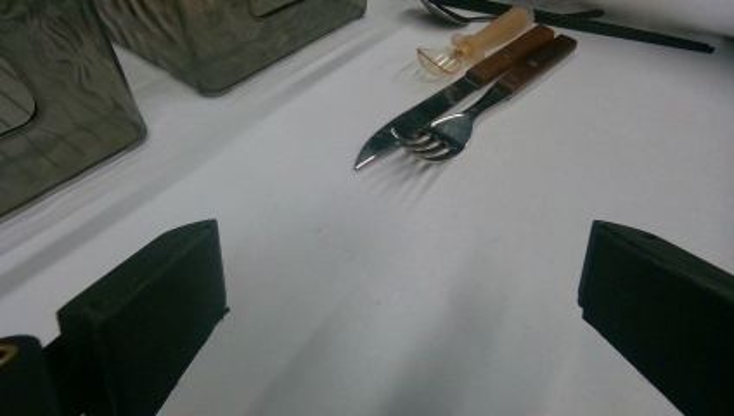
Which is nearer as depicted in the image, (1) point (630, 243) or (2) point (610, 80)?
(1) point (630, 243)

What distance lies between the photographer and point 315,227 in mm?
160

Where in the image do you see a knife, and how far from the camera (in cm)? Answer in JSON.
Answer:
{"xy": [450, 96], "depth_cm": 22.2}

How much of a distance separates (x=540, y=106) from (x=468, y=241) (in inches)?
4.82

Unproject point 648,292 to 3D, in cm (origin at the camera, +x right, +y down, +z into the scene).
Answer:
(5.4, 1.6, 7.1)

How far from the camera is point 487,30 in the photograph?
264 mm

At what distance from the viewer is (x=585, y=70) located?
0.267m

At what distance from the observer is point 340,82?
22.7cm

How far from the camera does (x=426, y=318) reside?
0.141 meters

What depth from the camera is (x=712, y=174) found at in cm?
20.8

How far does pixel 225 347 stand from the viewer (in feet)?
0.415

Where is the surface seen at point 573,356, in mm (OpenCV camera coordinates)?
(76, 55, 137)

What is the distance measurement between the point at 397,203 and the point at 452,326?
0.196ft

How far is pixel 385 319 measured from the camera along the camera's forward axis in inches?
5.46

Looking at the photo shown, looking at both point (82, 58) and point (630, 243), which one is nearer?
point (630, 243)

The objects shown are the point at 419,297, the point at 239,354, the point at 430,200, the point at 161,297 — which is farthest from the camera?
the point at 430,200

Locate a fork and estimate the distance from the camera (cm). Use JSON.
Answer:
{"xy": [480, 104], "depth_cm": 22.1}

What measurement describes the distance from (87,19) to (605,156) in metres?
0.250

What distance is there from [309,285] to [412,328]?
4.2cm
